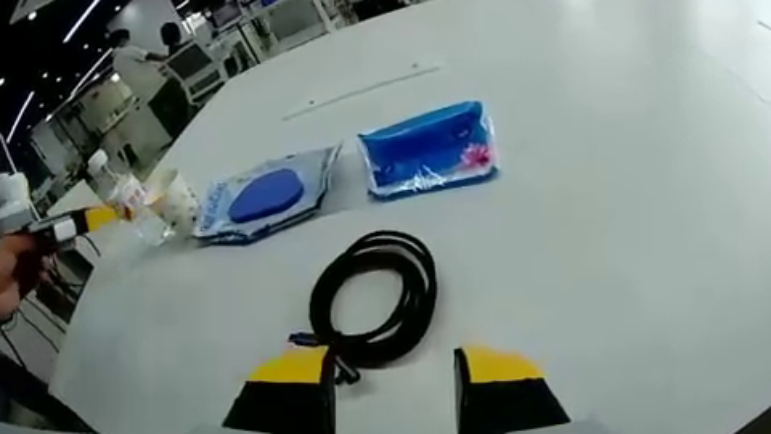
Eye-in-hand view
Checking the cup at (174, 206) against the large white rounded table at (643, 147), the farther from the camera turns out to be the cup.
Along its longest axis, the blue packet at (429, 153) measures 0.132 m.
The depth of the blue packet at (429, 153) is 0.344 m.
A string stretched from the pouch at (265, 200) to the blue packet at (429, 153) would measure 0.202 m.
